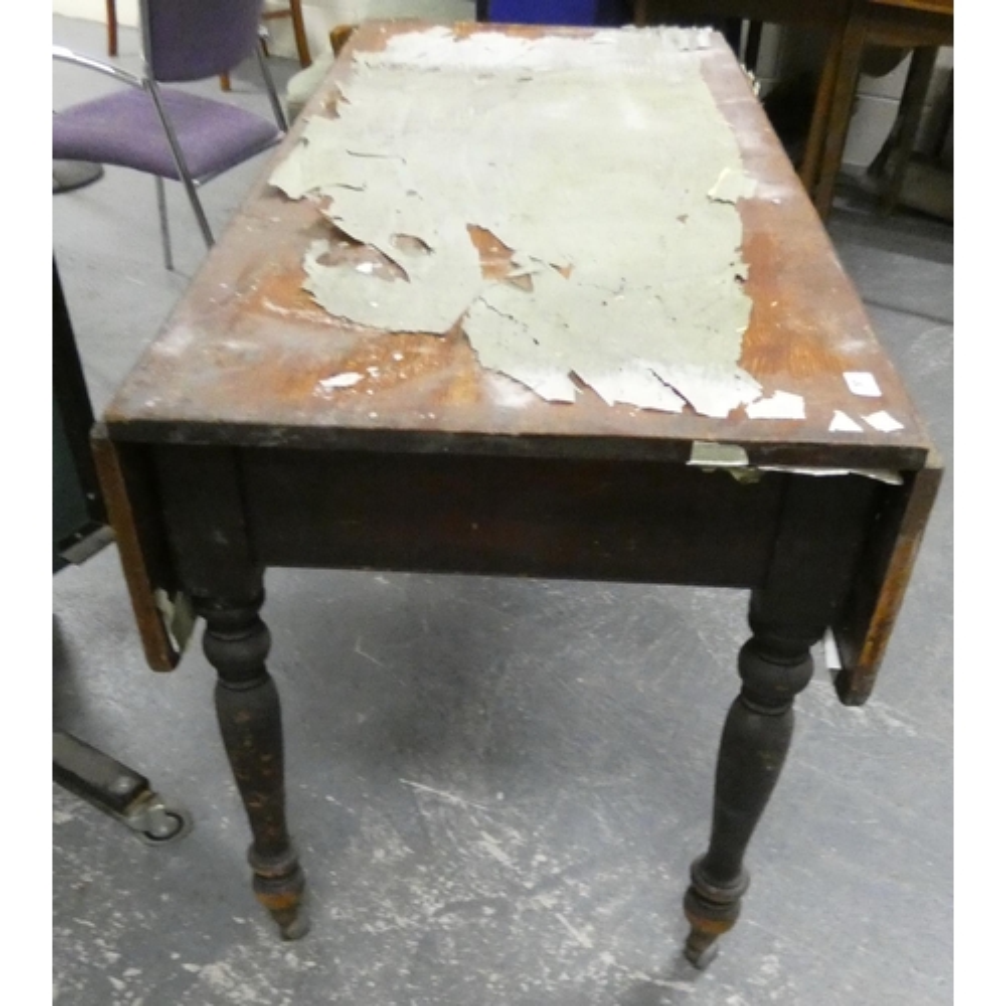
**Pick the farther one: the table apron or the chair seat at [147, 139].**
chair seat

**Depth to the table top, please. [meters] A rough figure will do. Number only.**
1.4

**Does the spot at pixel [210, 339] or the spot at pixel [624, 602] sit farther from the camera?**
spot at pixel [624, 602]

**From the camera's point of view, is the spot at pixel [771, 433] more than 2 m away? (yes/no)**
No

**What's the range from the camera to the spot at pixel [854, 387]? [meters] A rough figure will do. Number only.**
1.4

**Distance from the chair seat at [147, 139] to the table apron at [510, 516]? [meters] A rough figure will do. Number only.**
1.5

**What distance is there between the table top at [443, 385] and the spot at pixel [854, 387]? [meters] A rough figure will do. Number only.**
0.4

